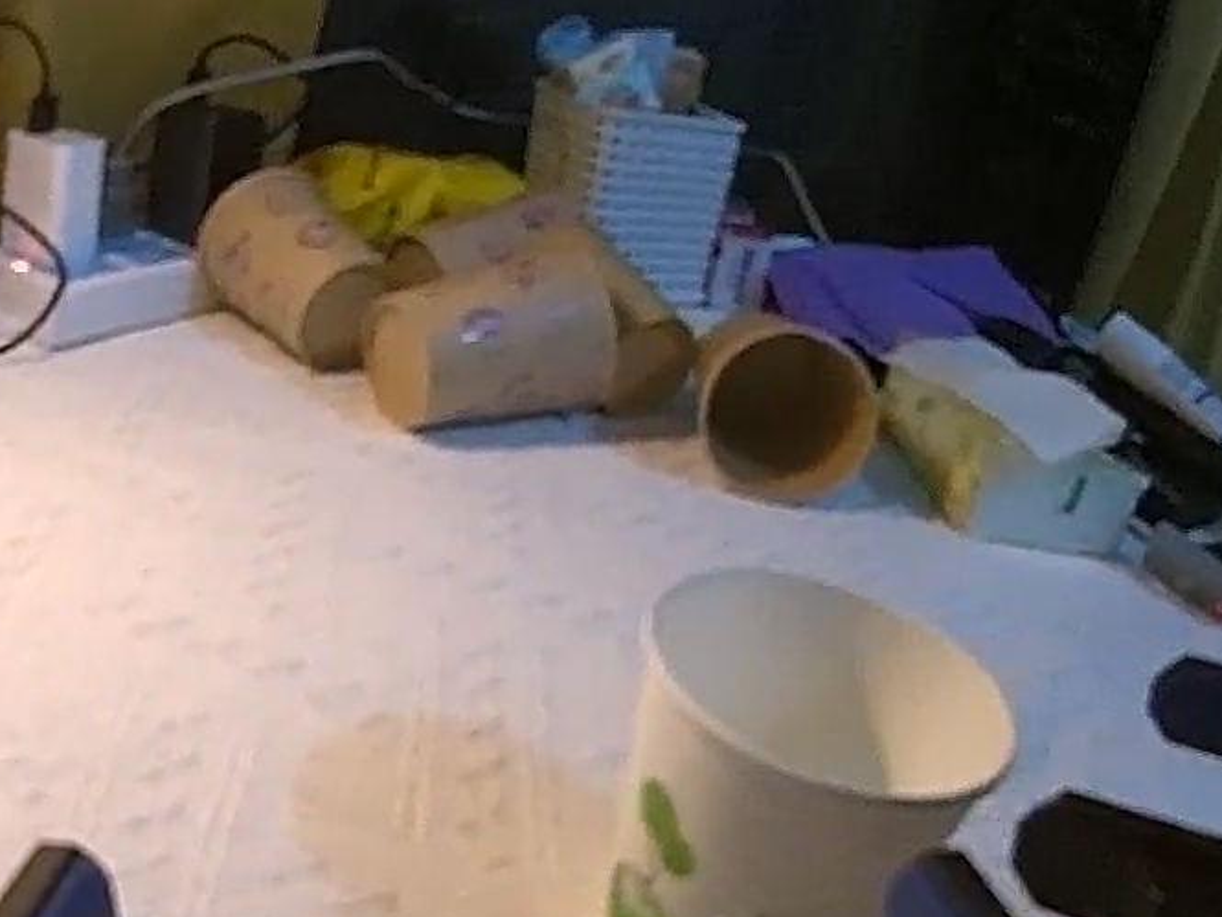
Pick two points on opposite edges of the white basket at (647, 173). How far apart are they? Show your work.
Real size ≈ 11.8 cm
Edge pixels: (529, 167), (723, 216)
Size in the image = sqrt((723 - 529)^2 + (216 - 167)^2) = 200 px
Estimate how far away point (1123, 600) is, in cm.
43.0
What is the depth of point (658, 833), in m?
0.195
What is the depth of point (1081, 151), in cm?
103.3
